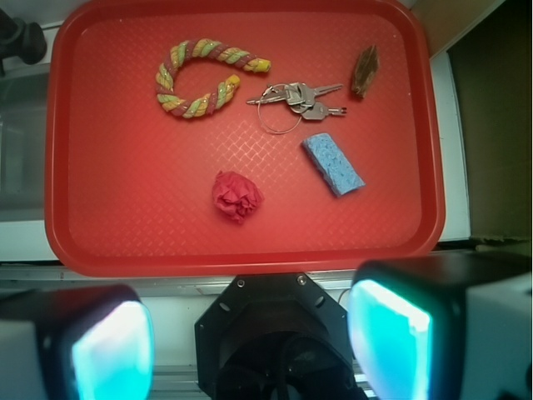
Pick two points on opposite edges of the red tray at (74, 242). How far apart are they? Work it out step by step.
Real span ≈ 41.4 cm
Edges: (47, 138), (437, 138)
Span in the image = 437 - 47 = 390 px
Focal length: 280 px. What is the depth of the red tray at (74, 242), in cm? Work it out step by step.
Distance = focal length · real span / span in the image = 280 · 41.4 / 390 = 29.7 cm
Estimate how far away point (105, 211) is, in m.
0.281
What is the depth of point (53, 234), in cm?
26.7
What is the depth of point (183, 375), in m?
0.276
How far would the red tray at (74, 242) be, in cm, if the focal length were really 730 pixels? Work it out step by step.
Distance = focal length · real span / span in the image = 730 · 41.4 / 390 = 77.5 cm
